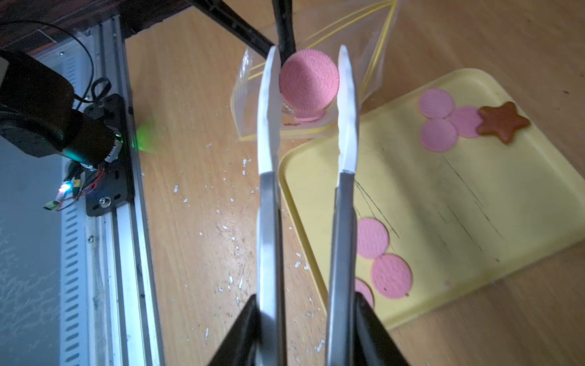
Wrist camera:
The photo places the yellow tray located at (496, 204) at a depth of 10 inches.
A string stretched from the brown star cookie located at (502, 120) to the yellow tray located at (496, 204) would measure 4 inches.
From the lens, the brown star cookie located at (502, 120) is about 10 inches away.
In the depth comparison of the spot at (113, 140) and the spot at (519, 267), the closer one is the spot at (519, 267).
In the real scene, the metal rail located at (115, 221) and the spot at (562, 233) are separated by 22 inches, point to point.
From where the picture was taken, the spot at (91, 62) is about 18 inches away.
